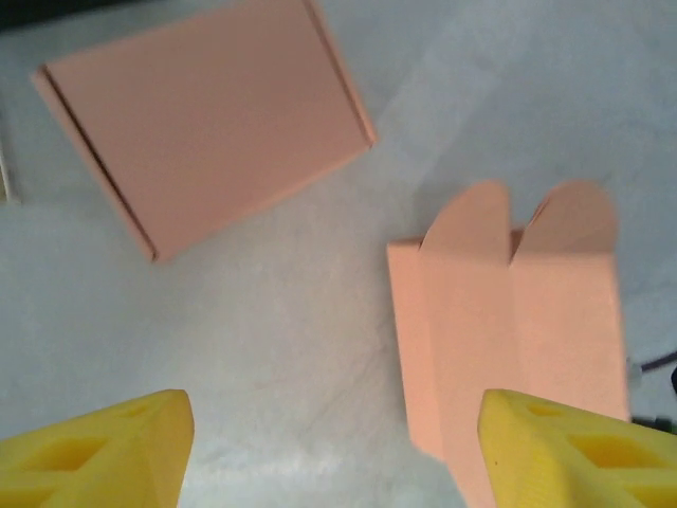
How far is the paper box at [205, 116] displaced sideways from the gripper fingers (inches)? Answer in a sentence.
To be in line with the paper box at [205, 116], the fingertips should slide 2.7 inches to the left.

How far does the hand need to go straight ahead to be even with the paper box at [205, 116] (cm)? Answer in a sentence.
The forward offset of the paper box at [205, 116] from the gripper's fingertips along the approach axis is 16.1 centimetres.

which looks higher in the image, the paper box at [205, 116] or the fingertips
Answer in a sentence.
The paper box at [205, 116] is higher in the image.

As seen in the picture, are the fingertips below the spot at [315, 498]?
No.

